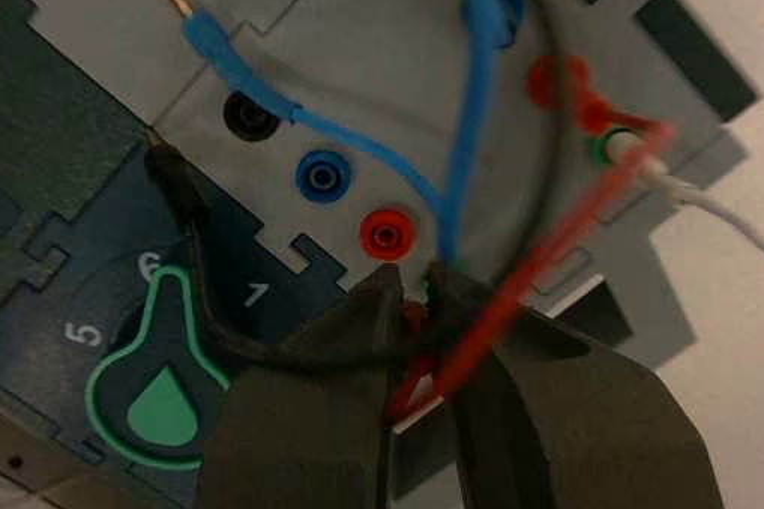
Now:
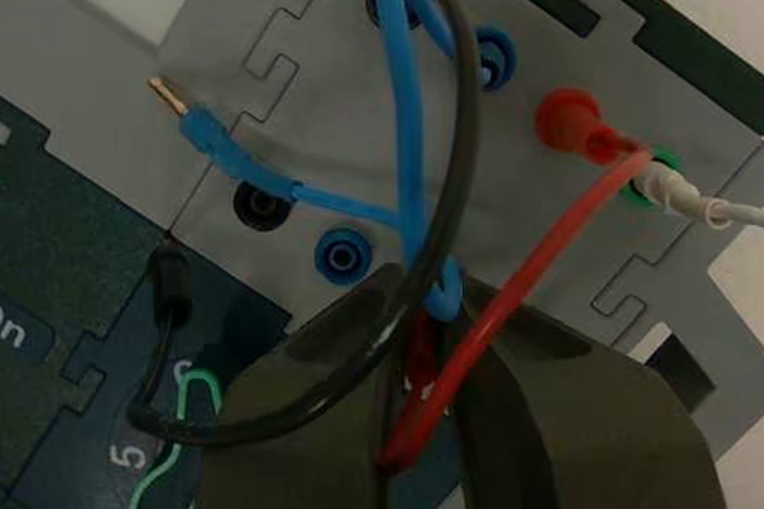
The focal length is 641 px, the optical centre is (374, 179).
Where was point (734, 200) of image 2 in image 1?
[688, 177]
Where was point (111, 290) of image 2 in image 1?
[85, 176]
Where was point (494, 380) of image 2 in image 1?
on the gripper
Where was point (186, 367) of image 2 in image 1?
[153, 259]
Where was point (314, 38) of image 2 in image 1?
out of view
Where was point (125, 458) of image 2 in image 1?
[80, 335]
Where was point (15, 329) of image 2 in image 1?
out of view
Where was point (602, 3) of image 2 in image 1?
out of view
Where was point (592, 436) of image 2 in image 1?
on the gripper
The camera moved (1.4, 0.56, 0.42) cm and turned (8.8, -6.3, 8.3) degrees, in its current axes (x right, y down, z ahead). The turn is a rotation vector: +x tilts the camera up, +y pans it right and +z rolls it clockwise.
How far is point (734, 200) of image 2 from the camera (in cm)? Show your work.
Match in image 1: (688, 177)
Lens distortion: small
With the camera's turn undone = (688, 177) rotated by (-8.8, 6.3, -8.3) degrees = (786, 225)
Shift in x = 786 - 734 = 52 px
Pixels from centre = 786 - 374 = 412 px
Depth = (focal length * move right - pixels from centre * move ahead) / shift = (641 * 1.4 - 412 * 0.42) / 52 = (897.4 - 173.04) / 52 = 724.36 / 52 = 13.9 cm
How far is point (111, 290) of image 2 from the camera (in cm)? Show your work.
Match in image 1: (85, 176)
Lens distortion: small
With the camera's turn undone = (85, 176) rotated by (-8.8, 6.3, -8.3) degrees = (172, 309)
Shift in x = 172 - 111 = 61 px
Pixels from centre = 172 - 374 = -202 px
Depth = (focal length * move right - pixels from centre * move ahead) / shift = (641 * 1.4 - (-202) * 0.42) / 61 = (897.4 - (-84.84)) / 61 = 982.24 / 61 = 16.1 cm
